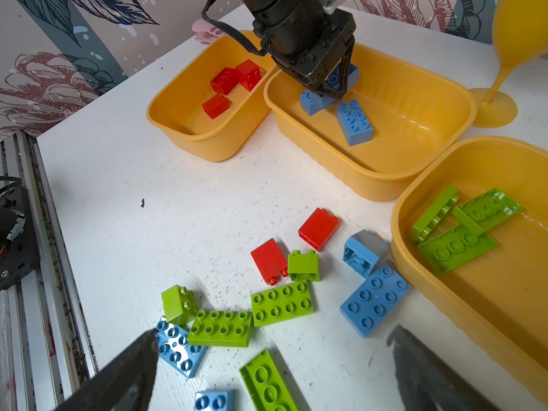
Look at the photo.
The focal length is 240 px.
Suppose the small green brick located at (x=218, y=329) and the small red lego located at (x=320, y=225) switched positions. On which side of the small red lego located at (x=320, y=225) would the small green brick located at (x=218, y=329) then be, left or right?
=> right
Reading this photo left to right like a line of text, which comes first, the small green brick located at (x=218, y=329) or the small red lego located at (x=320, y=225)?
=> the small green brick
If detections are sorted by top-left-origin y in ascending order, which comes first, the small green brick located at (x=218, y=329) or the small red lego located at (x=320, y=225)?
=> the small red lego
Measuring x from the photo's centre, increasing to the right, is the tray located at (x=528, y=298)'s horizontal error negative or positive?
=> positive
